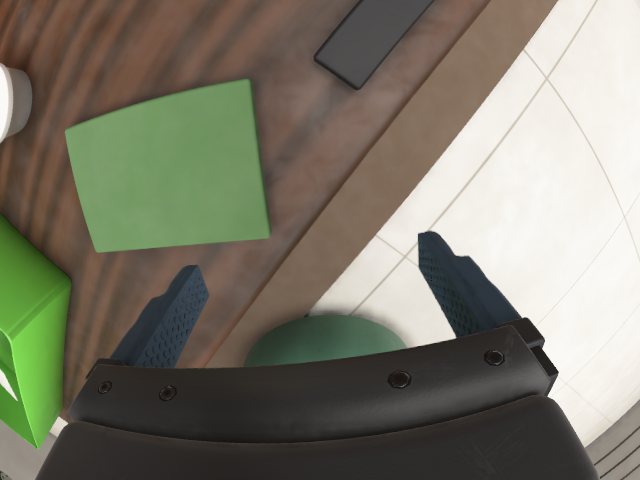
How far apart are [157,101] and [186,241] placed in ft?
0.46

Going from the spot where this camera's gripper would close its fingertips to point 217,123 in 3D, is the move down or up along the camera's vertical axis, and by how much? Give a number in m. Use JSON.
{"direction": "up", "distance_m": 0.115}

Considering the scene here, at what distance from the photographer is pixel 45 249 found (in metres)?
0.32

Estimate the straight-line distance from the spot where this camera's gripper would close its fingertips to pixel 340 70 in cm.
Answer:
17.6

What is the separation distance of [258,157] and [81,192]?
0.21 m

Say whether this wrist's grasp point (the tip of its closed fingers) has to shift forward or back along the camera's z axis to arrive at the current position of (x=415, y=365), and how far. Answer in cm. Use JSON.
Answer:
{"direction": "back", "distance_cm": 9.5}

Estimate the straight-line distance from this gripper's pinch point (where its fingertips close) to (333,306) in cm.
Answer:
67.5

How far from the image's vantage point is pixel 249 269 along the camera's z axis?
32.5cm

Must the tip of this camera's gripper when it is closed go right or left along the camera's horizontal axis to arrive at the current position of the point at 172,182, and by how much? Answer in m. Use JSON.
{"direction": "left", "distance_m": 0.134}

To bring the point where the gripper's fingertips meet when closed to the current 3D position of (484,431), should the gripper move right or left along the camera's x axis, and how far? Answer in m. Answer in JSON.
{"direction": "right", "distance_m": 0.033}

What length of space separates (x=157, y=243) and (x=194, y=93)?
15.6 centimetres

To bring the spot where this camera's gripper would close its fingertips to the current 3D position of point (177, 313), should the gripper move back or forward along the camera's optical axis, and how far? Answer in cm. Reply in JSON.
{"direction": "back", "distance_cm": 3.1}

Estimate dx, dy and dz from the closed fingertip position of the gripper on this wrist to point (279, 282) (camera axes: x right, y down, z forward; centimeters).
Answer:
(-9.5, 9.3, 61.4)

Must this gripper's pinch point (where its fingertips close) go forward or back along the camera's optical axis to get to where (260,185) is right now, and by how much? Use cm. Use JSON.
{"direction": "forward", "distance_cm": 11.8}

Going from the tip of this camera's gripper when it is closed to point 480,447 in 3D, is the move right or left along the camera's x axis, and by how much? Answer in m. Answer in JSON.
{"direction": "right", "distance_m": 0.032}

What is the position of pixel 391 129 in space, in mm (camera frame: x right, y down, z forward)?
(151, -234, 614)

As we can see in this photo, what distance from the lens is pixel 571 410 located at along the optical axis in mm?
1167

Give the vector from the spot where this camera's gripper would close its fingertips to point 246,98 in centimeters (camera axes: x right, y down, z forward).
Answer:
(-5.6, -13.3, 8.6)

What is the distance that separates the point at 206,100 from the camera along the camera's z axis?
0.779 feet

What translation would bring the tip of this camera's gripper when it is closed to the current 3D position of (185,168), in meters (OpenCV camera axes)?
(-0.118, -0.079, 0.110)
